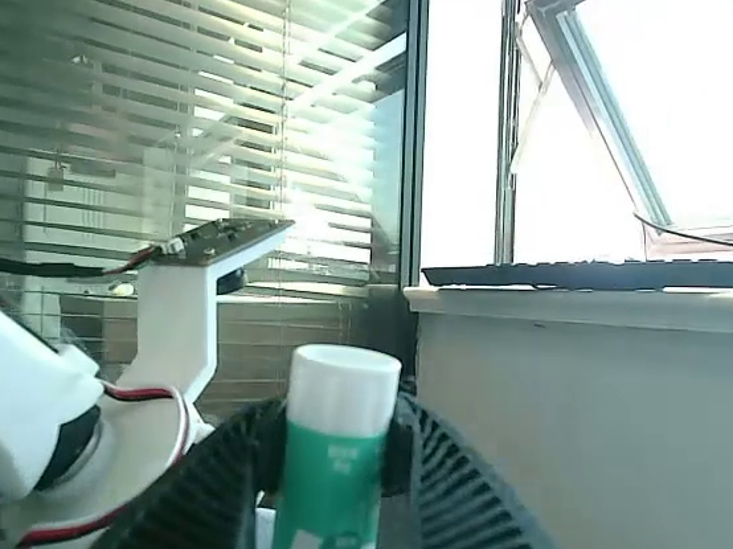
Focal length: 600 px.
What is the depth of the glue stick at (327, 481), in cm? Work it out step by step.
Physical size ~ 1.9 cm
Edges: (282, 476), (379, 488)
Apparent size = sqrt((379 - 282)**2 + (488 - 476)**2) = 98 px
Depth = focal length * physical size / apparent size = 600 * 1.9 / 98 = 11.6 cm
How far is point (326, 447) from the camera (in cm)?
11.3
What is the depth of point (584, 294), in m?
0.533
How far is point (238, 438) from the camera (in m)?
0.110
